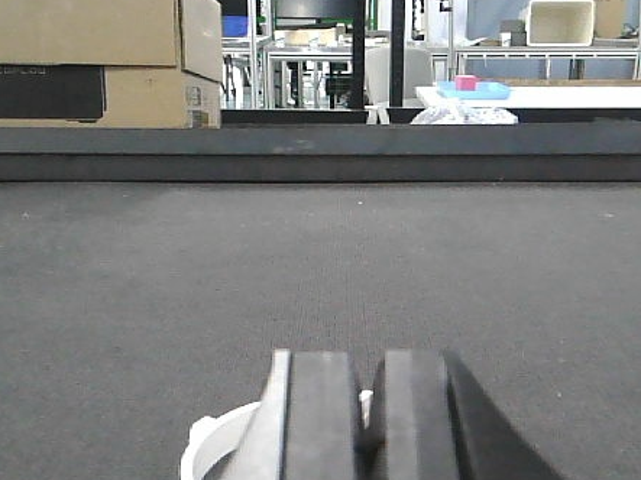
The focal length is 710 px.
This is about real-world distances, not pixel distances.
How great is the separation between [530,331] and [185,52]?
68.3cm

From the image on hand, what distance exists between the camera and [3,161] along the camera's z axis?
1.036 metres

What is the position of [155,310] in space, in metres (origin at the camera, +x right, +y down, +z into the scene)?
(-0.138, 0.059, 0.611)

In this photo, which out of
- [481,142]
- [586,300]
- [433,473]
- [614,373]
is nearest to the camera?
[433,473]

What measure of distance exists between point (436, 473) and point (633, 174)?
1.017 meters

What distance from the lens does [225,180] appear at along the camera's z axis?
102.6cm

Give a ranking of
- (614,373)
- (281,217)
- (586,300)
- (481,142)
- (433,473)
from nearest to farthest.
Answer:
(433,473) → (614,373) → (586,300) → (281,217) → (481,142)

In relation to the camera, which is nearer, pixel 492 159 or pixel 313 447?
pixel 313 447

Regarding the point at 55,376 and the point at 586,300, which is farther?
the point at 586,300

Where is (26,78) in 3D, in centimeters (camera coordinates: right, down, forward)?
(-41.0, -22.7, 102.4)

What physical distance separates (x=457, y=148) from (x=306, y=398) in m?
0.930

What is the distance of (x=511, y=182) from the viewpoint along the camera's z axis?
0.995 metres

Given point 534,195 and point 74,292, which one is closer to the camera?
point 74,292

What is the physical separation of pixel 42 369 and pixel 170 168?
54.6 centimetres

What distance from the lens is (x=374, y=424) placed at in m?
0.096

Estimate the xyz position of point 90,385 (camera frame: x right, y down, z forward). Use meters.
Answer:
(-0.153, 0.097, 0.493)

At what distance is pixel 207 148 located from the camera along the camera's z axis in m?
1.007

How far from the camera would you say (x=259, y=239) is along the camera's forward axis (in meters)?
0.783

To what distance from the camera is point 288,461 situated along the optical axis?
0.291 feet

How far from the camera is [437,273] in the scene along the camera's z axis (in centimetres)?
67.1

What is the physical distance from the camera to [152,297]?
2.091 ft

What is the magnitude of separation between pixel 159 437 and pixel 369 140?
0.644m

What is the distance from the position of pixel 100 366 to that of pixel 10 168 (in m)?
0.625
